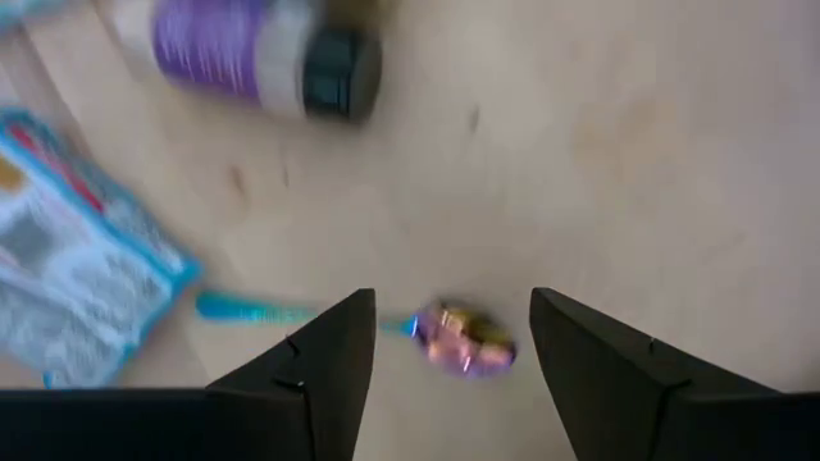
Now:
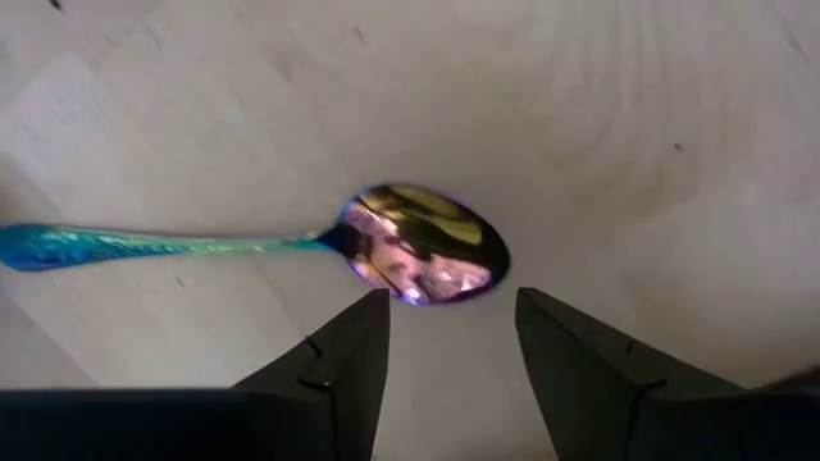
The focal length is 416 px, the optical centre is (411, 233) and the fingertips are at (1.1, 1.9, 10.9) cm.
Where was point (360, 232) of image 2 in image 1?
[431, 326]
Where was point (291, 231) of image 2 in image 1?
[387, 318]
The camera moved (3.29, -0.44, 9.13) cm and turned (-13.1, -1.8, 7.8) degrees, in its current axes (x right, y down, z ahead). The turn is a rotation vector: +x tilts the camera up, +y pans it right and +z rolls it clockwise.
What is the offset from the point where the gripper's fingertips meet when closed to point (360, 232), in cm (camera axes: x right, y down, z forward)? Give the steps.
In image 1: (431, 326)
Lens distortion: small
With the camera's turn undone = (431, 326) rotated by (13.1, 1.8, -7.8) degrees = (449, 225)
Disparity in x = 449 − 360 = 89 px
Pixels from centre = 449 − 411 = 38 px
Depth = (focal length × move right − pixels from centre × move ahead) ÷ disparity = (416 × 3.29 − 38 × 9.13) ÷ 89 = (1368.64 − 346.94) ÷ 89 = 1021.7 ÷ 89 = 11.5 cm
Right of the camera = (x − centre x) × depth ÷ focal length = (360 − 411) × 11.5 ÷ 416 = -1.4 cm
Down from the camera = (y − centre y) × depth ÷ focal length = (232 − 233) × 11.5 ÷ 416 = 0.0 cm
From the fingertips = (right, down, depth) − fingertips = (-1.4, 0.0, 11.5) − (1.1, 1.9, 10.9) = (-2.5, -1.9, 0.6) cm
Is that point where the fingertips would close? maybe
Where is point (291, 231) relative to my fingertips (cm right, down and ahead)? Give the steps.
In image 1: (387, 318)
Lens distortion: small
With the camera's turn undone = (387, 318) rotated by (13.1, 1.8, -7.8) degrees = (406, 223)
Disparity in x = 406 − 291 = 115 px
Pixels from centre = 406 − 411 = -5 px
Depth = (focal length × move right − pixels from centre × move ahead) ÷ disparity = (416 × 3.29 − (-5) × 9.13) ÷ 115 = (1368.64 − (-45.65)) ÷ 115 = 1414.29 ÷ 115 = 12.3 cm
Right of the camera = (x − centre x) × depth ÷ focal length = (291 − 411) × 12.3 ÷ 416 = -3.5 cm
Down from the camera = (y − centre y) × depth ÷ focal length = (231 − 233) × 12.3 ÷ 416 = -0.1 cm
From the fingertips = (right, down, depth) − fingertips = (-3.5, -0.1, 12.3) − (1.1, 1.9, 10.9) = (-4.6, -2.0, 1.4) cm
Is that point where the fingertips would close? no
